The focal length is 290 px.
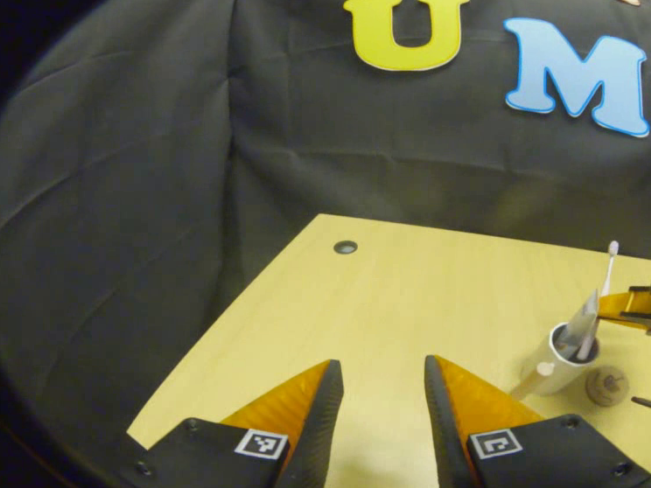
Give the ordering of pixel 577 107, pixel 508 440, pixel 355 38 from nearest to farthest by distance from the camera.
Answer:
1. pixel 508 440
2. pixel 577 107
3. pixel 355 38

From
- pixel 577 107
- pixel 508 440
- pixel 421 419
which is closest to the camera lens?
pixel 508 440

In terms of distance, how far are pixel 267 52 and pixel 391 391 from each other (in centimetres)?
116.8

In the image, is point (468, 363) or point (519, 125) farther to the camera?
point (519, 125)

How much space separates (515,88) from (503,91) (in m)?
0.040

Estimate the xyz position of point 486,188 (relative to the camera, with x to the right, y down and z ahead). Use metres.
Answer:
(0.451, -0.185, 0.689)

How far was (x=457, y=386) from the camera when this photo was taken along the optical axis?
0.331 feet

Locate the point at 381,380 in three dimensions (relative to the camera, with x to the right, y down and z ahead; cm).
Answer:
(7.1, 22.4, 35.3)

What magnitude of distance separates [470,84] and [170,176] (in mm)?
1015

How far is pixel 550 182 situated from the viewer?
57.9cm

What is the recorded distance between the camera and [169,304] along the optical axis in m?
0.949

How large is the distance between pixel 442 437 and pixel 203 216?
44.37 inches

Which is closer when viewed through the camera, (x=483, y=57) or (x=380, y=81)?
(x=483, y=57)

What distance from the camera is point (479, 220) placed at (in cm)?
73.9

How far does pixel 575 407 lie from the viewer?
0.222 meters

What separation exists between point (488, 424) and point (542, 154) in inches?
31.86

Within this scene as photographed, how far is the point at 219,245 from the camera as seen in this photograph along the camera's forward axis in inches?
44.83

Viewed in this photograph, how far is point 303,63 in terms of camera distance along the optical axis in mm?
763

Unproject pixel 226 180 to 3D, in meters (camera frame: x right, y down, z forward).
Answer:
(-0.421, -0.290, 1.087)

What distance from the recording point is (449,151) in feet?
2.296

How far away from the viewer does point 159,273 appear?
90.3cm

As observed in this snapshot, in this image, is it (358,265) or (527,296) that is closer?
(527,296)

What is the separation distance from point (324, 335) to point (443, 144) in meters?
0.648
